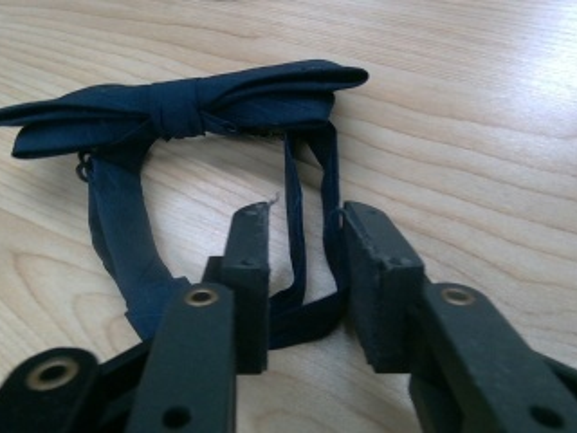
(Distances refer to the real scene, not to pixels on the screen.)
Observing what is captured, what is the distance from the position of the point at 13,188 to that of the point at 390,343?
145 mm

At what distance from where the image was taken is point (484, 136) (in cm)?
13.1

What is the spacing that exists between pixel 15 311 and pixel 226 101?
3.60 inches

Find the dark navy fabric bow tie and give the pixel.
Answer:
(172, 112)

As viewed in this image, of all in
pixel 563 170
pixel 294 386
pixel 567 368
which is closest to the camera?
pixel 567 368

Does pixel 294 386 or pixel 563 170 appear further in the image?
pixel 563 170

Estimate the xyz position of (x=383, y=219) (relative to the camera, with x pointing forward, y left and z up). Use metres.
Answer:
(0.089, -0.021, -0.001)

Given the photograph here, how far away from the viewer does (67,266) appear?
0.405 ft

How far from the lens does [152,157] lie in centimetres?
14.4

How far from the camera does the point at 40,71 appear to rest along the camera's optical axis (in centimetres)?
18.1

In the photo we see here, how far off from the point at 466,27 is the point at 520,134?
5.8cm

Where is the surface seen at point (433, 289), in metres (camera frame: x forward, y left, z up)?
(0.071, -0.026, -0.013)

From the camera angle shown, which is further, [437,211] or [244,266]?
[437,211]

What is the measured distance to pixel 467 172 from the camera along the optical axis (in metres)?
0.125

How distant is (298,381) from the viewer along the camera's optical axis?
0.329 feet

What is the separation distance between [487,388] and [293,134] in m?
0.098

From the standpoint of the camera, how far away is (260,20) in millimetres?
179

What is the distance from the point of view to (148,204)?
0.430 feet
